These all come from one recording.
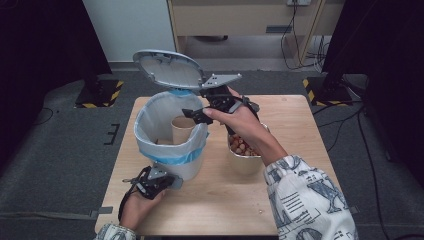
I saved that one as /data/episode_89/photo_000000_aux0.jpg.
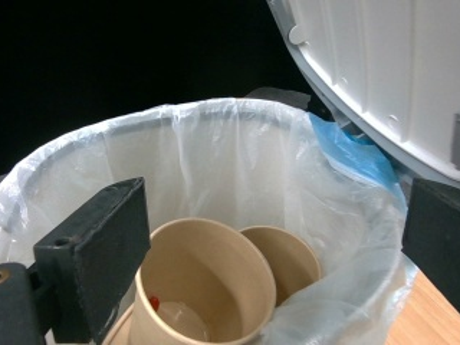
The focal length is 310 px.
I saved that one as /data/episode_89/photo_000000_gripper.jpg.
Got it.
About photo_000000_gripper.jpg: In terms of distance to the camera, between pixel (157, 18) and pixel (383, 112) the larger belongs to pixel (157, 18).
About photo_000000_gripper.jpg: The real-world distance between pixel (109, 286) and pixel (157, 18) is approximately 57.1 in.
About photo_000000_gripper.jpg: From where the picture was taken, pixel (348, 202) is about 6.8 in away.
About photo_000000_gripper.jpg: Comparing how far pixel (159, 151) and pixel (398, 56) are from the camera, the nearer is pixel (398, 56).
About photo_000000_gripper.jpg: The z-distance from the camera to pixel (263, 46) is 64.1 in.
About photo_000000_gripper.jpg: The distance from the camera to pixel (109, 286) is 2.9 in.
